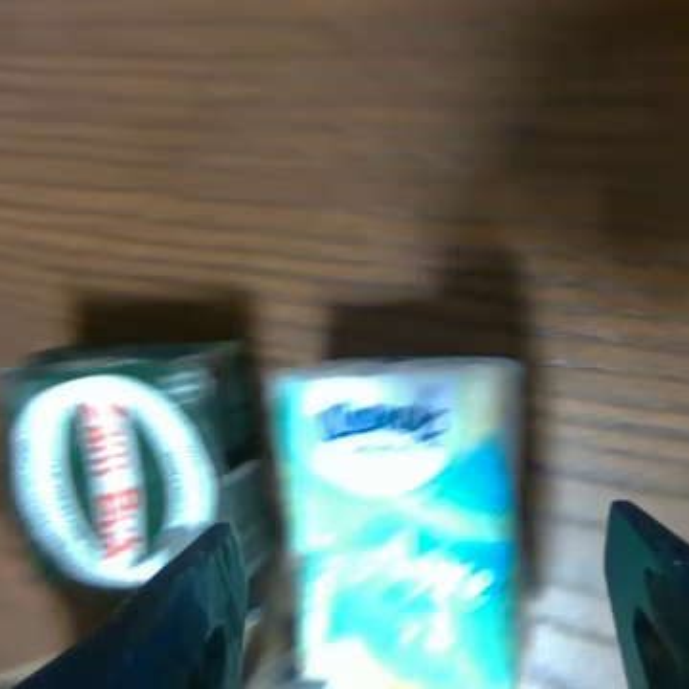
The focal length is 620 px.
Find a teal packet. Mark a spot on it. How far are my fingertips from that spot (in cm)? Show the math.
Where the fingertips would meet: at (406, 570), depth ~ 9.5 cm
Teal packet: at (395, 431), depth ~ 13.0 cm
Forward = object depth - fingertip depth = 13.0 - 9.5 = 3.5 cm
Right of the fingertips ~ -0.2 cm
Down from the fingertips ~ -1.6 cm
Total distance = sqrt(forward**2 + right**2 + down**2) = sqrt(3.5**2 + (-0.2)**2 + (-1.6)**2) = 3.9 cm
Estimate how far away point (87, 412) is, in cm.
15.9
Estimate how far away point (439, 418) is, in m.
0.128
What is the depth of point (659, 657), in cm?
8.5
